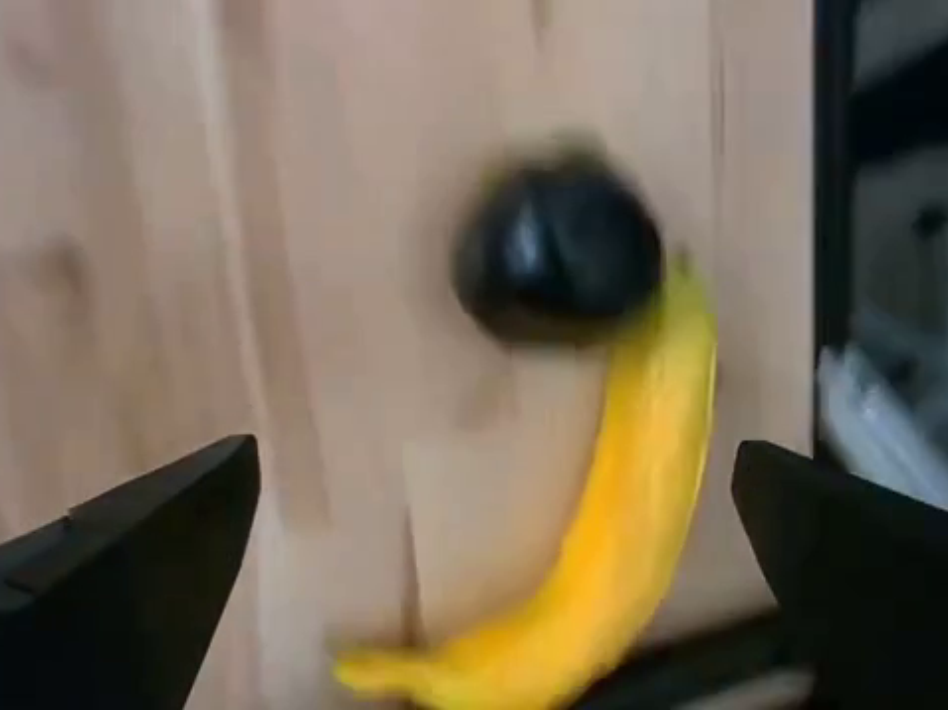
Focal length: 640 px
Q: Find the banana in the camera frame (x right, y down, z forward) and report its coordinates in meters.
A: 0.056, 0.064, 0.239
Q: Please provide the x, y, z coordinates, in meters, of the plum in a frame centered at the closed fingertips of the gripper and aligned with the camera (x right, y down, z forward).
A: 0.022, -0.052, 0.084
